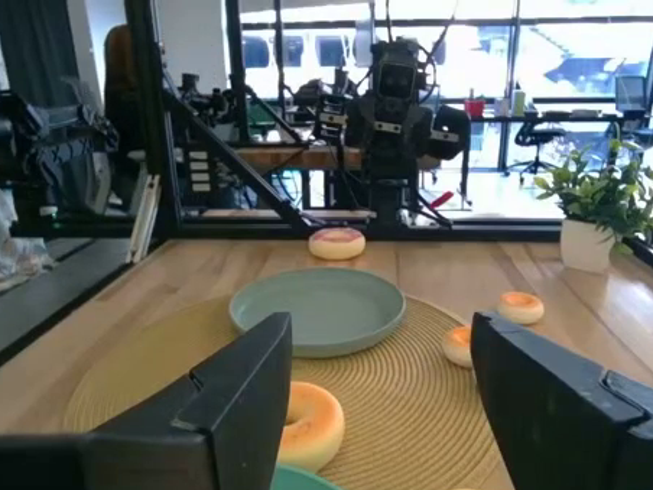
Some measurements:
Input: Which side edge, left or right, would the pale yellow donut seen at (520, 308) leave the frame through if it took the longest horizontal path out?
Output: Left
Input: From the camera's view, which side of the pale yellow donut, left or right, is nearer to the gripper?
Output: Left
